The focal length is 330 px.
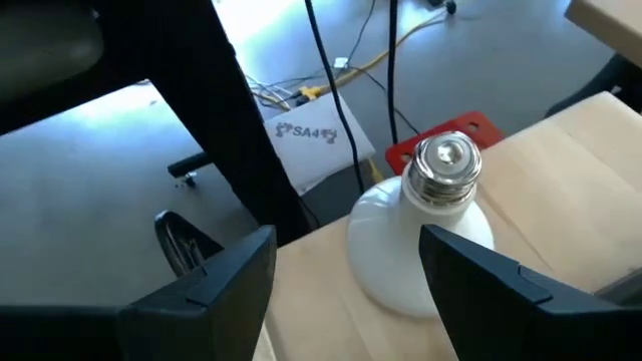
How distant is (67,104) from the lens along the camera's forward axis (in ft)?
0.844

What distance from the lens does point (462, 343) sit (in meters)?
0.081

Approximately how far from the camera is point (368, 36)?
153.3cm

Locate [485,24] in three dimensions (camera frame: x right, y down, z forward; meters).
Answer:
(0.727, -0.713, 1.445)

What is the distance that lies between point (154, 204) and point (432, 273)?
4.276ft

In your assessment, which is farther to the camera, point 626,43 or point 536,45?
point 536,45

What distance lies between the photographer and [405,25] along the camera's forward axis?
5.023 ft

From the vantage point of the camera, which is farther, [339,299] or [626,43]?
[626,43]

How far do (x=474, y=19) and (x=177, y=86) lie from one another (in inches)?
62.22

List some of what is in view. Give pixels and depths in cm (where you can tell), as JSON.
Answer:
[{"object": "lightbulb", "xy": [386, 251], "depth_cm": 19.0}, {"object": "black frame post", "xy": [251, 130], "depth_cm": 38.2}, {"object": "red clamp", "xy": [471, 130]}]

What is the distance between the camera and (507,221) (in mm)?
231

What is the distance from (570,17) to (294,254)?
416mm

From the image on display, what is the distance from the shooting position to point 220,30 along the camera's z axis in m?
0.278

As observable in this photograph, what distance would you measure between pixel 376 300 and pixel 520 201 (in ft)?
0.424

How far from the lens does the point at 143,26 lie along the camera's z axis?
9.77 inches

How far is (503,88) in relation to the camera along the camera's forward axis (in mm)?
1249

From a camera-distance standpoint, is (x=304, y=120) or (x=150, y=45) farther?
(x=304, y=120)

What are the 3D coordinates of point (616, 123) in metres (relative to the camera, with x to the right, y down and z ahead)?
(0.230, -0.047, 0.252)
